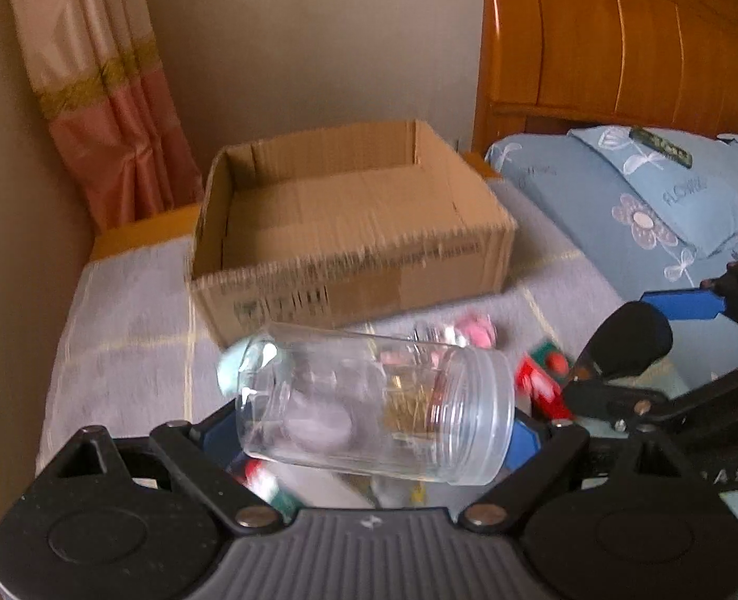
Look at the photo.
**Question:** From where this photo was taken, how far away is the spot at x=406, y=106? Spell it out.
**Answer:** Ninety-three centimetres

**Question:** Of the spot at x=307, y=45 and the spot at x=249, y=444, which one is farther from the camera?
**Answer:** The spot at x=307, y=45

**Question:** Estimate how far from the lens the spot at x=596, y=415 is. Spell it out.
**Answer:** Fifteen centimetres

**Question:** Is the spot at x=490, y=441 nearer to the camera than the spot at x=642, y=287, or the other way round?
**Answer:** The spot at x=490, y=441

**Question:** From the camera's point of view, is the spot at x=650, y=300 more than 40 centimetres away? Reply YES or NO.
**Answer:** NO

